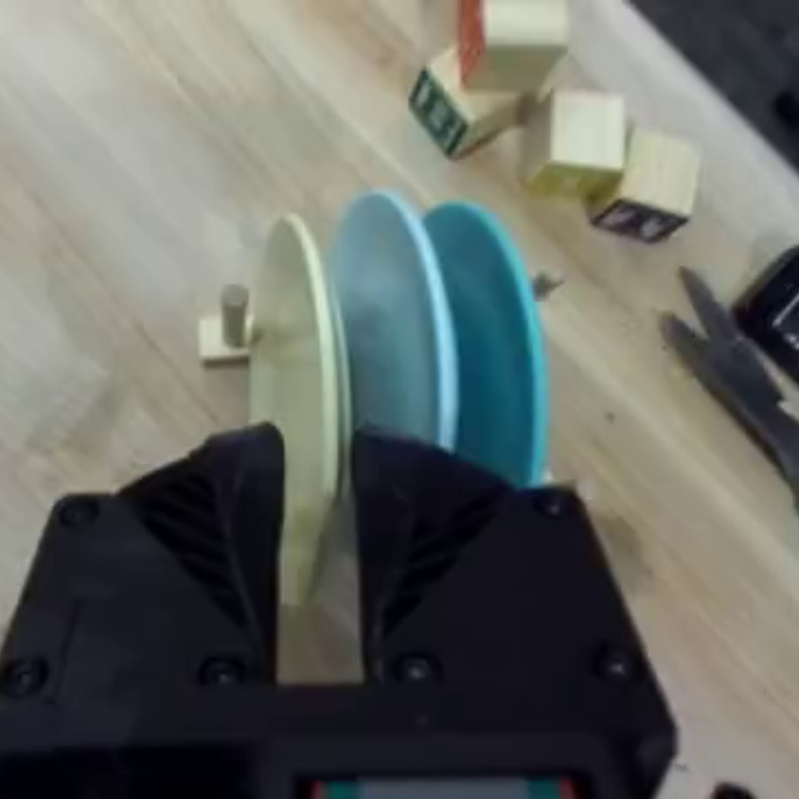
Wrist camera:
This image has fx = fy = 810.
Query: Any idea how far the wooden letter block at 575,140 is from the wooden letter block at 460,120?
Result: 4.4 centimetres
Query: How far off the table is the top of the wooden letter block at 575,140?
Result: 3.1 centimetres
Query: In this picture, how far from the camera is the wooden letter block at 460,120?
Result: 30.9 centimetres
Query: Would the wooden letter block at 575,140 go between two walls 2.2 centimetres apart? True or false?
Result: False
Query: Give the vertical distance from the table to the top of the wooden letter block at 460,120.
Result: 3.1 centimetres
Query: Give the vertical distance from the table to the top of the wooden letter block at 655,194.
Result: 3.0 centimetres
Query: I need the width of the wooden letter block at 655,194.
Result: 2.9 centimetres
